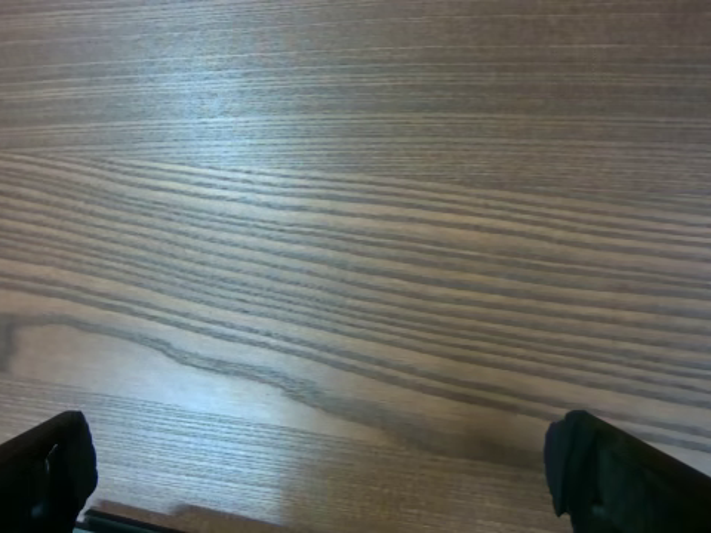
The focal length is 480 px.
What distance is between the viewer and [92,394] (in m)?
0.31

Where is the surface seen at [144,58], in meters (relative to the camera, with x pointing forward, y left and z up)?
(0.284, 0.128, 0.126)

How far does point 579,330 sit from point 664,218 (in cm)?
6.8

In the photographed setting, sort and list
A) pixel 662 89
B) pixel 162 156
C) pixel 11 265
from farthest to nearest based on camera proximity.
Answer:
pixel 11 265 > pixel 162 156 > pixel 662 89

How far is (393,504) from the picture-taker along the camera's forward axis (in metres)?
0.28

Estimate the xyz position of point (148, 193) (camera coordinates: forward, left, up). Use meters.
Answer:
(0.290, 0.128, 0.045)

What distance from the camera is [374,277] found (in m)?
0.27

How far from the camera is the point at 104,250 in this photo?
0.30 metres

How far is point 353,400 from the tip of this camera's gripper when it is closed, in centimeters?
18.8

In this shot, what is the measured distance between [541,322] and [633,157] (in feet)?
0.31

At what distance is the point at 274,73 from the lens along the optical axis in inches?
10.69

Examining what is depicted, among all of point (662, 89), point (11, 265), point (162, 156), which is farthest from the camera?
point (11, 265)

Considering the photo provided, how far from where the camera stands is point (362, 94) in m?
0.26

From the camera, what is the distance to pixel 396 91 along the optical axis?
0.26m

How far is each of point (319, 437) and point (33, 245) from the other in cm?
22.6

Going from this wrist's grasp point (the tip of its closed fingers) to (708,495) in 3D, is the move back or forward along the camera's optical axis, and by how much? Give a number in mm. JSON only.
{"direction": "back", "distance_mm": 30}

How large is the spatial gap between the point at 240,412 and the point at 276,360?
0.04 metres

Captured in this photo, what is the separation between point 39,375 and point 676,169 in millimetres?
398

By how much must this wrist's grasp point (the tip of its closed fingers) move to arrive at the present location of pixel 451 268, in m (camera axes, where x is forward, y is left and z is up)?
(0.168, -0.057, 0.033)

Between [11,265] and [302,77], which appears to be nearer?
[302,77]

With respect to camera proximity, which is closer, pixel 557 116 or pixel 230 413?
pixel 557 116

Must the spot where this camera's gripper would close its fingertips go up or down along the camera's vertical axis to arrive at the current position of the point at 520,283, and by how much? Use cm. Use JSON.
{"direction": "up", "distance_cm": 2.5}

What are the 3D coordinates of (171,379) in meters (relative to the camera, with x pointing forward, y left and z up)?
(0.297, 0.117, -0.072)

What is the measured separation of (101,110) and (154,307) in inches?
5.04

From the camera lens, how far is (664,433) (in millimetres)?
251

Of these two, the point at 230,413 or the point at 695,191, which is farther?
the point at 230,413

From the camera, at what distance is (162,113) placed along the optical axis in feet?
0.93
